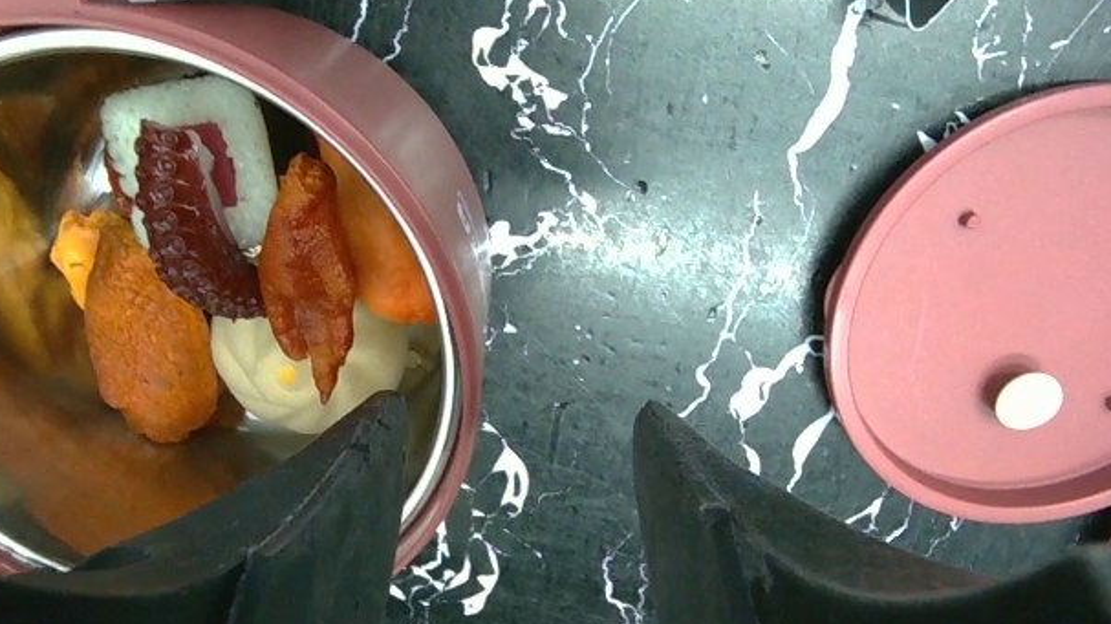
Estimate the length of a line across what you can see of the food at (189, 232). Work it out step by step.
True size ≈ 4.8 cm
Edge pixels: (142, 126), (227, 317)
Size in pixels = √((227 − 142)² + (317 − 126)²) = 209 px
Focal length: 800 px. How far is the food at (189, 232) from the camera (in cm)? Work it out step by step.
Distance = focal length × true size / size in pixels = 800 × 4.8 / 209 = 18.4 cm
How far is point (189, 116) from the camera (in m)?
0.181
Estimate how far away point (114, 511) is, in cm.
21.7
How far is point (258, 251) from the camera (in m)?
0.192
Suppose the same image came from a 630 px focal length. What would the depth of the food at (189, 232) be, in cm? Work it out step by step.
Distance = focal length × true size / size in pixels = 630 × 4.8 / 209 = 14.5 cm
